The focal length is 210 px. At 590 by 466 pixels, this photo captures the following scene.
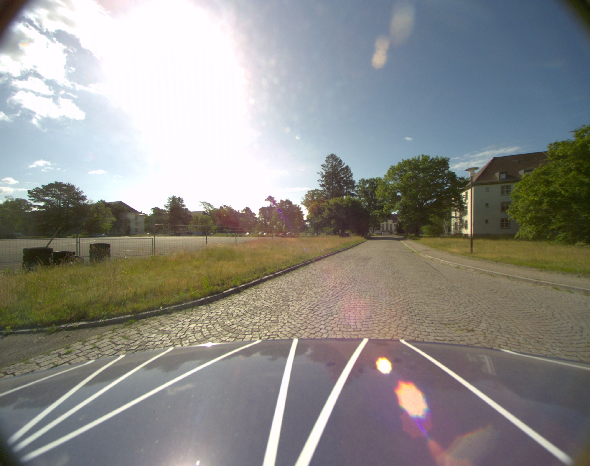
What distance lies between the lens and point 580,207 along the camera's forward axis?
15.3 metres

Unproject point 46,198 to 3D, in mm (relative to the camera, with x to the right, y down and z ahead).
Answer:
(-83103, -12177, 68823)

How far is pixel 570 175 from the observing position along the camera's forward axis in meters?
17.7

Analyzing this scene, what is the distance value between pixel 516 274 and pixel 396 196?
44.0 meters

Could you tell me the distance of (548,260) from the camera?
32.3ft

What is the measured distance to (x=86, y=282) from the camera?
627cm

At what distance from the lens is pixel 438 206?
141ft

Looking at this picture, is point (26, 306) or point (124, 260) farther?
point (124, 260)

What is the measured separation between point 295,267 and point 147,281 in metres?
5.75

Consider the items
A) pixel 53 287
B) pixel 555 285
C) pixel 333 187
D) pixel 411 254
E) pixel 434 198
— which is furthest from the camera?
pixel 333 187

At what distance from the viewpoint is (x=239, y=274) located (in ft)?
24.8

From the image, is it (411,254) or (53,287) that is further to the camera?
(411,254)

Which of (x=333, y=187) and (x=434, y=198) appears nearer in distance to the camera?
(x=434, y=198)

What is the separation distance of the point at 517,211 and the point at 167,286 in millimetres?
25047

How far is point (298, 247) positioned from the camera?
1593cm

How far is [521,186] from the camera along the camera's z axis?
19.5 m

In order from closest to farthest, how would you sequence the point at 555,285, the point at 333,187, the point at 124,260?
the point at 555,285 < the point at 124,260 < the point at 333,187

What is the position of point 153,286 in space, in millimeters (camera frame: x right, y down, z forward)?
(-3744, 1348, 5420)

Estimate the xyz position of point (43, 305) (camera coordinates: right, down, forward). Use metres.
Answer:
(-5.29, 1.46, 4.34)

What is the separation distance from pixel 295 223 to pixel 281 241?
4291 centimetres

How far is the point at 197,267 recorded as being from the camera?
28.8 ft

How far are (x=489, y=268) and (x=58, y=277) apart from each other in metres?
16.1

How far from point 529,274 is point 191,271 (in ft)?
41.8
